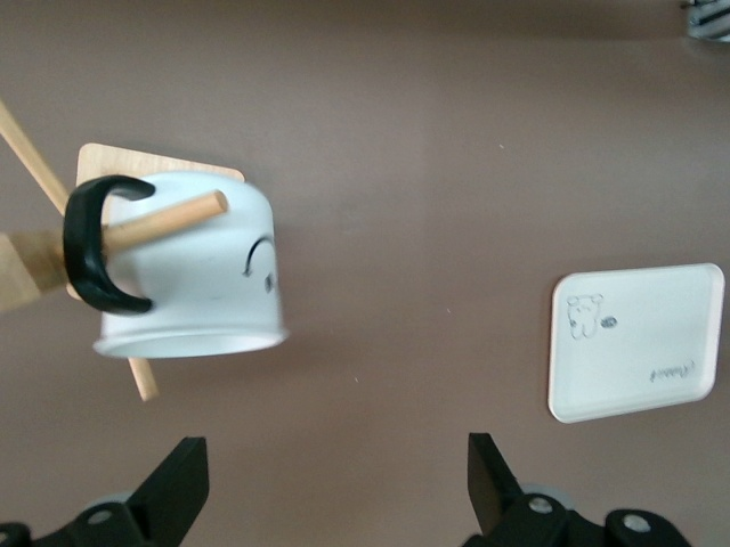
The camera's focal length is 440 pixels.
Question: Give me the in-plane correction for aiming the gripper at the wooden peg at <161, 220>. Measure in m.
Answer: Left: 0.072 m and up: 0.084 m.

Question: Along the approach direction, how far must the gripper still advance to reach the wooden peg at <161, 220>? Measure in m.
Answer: 0.017 m.

